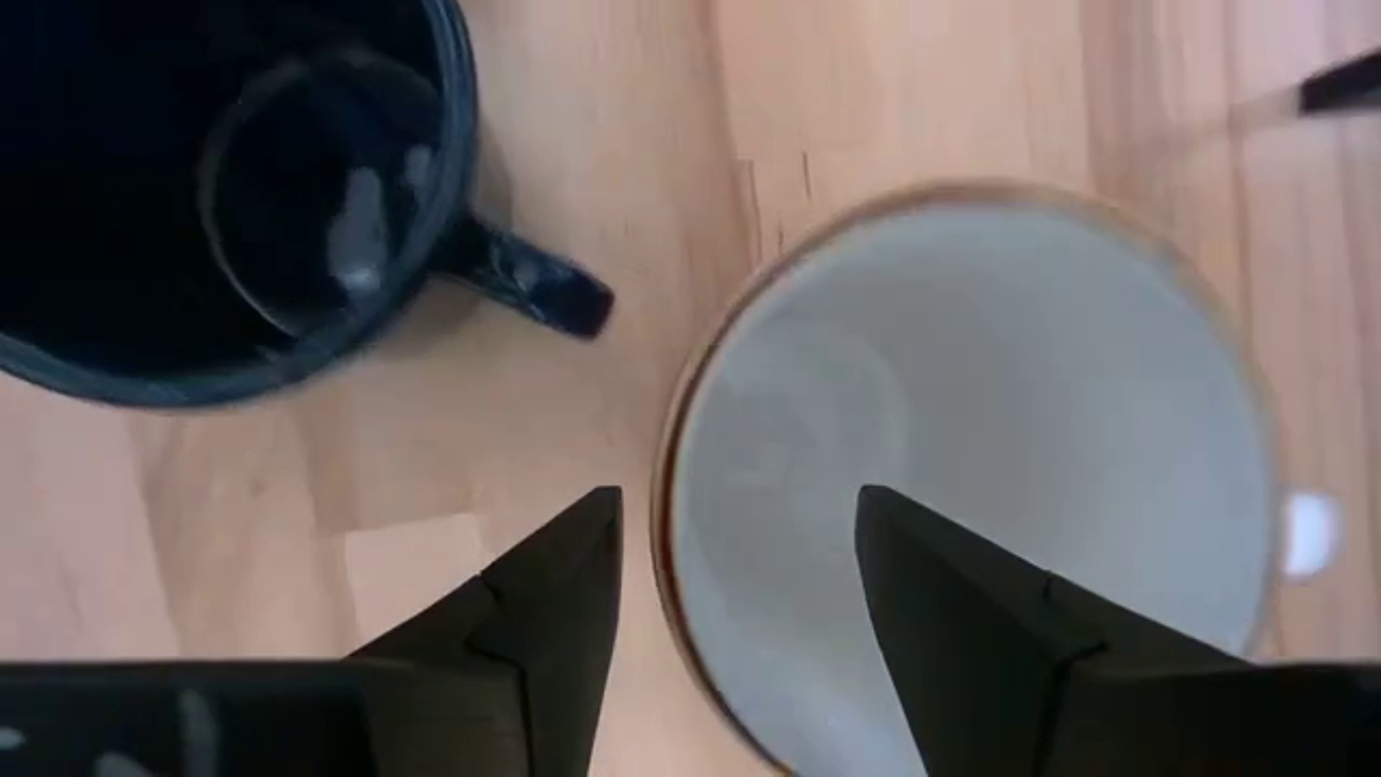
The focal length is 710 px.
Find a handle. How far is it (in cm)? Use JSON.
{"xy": [497, 262], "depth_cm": 13.8}
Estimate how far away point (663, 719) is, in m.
0.22
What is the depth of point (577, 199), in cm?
20.5
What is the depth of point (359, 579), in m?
0.21
